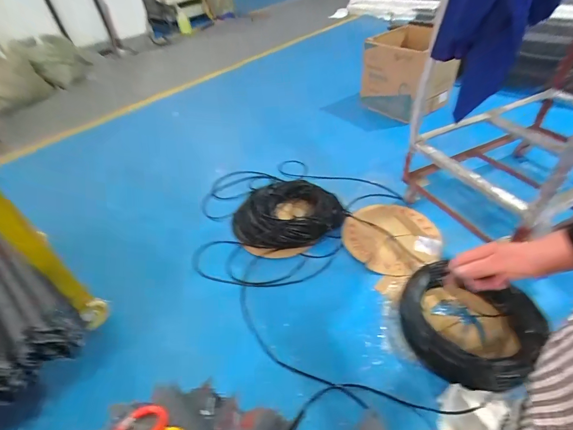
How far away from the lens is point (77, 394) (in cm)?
108.4

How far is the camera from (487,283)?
0.445m

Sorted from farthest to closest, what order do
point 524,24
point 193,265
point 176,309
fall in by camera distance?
1. point 193,265
2. point 176,309
3. point 524,24

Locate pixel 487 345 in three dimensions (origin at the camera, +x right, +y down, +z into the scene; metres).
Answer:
(0.701, 0.456, 1.092)

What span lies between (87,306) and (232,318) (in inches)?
22.79

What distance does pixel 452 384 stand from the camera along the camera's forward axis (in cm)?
104.5

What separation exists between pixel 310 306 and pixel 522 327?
759mm

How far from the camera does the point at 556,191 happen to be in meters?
1.016

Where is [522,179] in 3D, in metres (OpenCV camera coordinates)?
(1.411, -0.209, 1.870)

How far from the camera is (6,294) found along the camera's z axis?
0.962 meters

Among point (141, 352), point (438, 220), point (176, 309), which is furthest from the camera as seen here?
point (438, 220)

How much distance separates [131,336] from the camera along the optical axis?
1259mm

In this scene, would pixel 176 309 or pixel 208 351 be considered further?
pixel 176 309

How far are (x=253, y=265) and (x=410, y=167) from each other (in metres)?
0.953

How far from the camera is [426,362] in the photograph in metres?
1.057

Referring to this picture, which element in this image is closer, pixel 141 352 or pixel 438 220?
pixel 141 352

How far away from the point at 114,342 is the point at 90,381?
14.5cm

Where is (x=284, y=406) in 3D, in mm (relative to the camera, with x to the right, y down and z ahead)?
(-7, 641, 1050)

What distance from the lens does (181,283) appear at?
1.430 metres

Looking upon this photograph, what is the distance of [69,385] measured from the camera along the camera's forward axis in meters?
1.236

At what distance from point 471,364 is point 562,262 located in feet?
2.641

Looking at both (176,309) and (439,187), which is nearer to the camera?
(176,309)

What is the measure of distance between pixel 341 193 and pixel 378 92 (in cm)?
101.0
